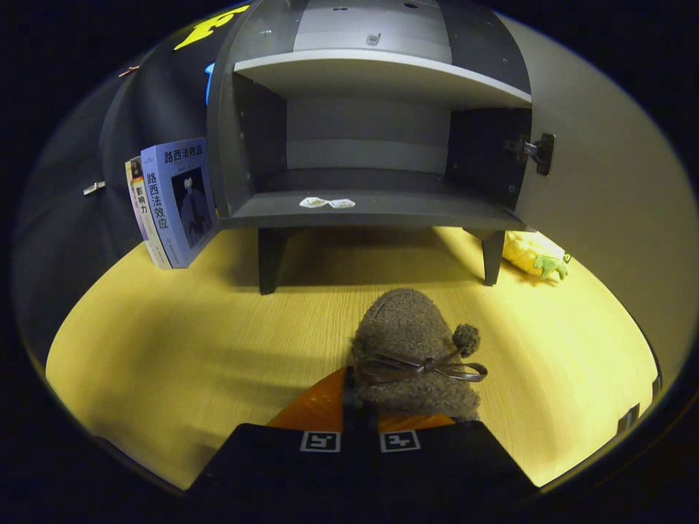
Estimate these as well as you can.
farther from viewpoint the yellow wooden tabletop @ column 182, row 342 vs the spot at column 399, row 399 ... The yellow wooden tabletop @ column 182, row 342.
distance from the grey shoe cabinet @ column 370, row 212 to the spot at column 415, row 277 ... 6.1 inches.
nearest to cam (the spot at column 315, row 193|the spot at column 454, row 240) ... The spot at column 315, row 193.
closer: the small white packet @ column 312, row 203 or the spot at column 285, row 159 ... The small white packet @ column 312, row 203.
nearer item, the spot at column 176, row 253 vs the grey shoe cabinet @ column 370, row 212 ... The grey shoe cabinet @ column 370, row 212.
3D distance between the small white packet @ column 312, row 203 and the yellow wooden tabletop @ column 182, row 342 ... 9.6 inches.
